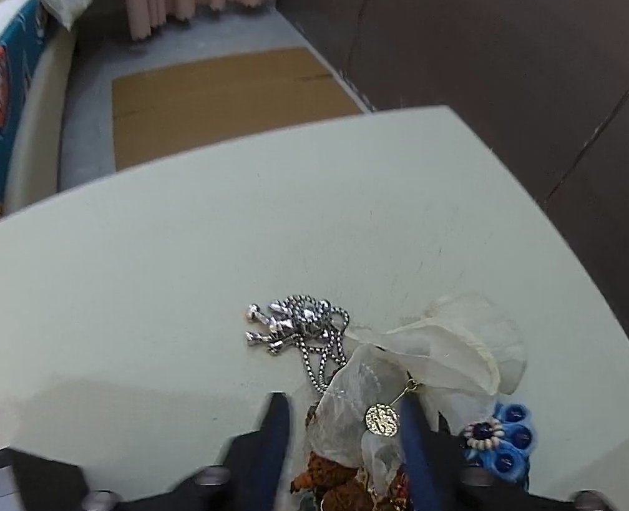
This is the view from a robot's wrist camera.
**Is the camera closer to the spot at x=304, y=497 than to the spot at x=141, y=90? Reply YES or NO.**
YES.

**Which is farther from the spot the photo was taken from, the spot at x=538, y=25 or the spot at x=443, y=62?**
The spot at x=443, y=62.

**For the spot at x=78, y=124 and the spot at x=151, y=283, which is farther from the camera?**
The spot at x=78, y=124.

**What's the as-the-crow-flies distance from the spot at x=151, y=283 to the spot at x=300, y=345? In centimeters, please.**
Roughly 8.1 cm.

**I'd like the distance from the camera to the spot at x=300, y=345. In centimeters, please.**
Roughly 17.2 cm.

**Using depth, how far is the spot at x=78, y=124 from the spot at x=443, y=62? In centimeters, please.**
Roughly 96.0 cm.

